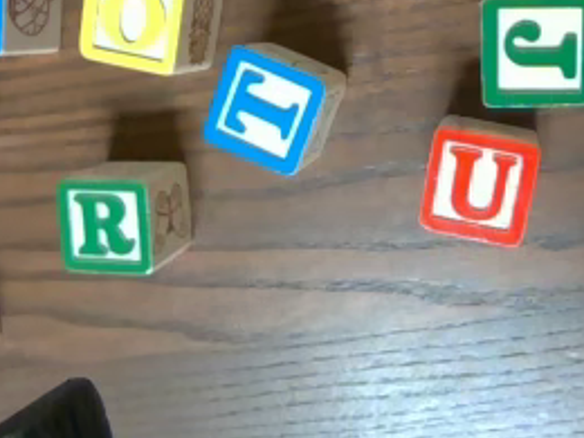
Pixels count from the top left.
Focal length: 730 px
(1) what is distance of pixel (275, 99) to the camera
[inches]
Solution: roughly 8.4 in
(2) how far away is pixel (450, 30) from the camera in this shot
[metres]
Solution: roughly 0.221 m
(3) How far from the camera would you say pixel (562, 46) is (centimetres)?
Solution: roughly 18.5 cm
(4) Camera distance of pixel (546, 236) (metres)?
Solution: roughly 0.230 m
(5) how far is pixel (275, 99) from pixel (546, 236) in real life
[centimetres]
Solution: roughly 9.8 cm
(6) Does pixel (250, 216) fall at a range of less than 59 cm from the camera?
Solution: yep
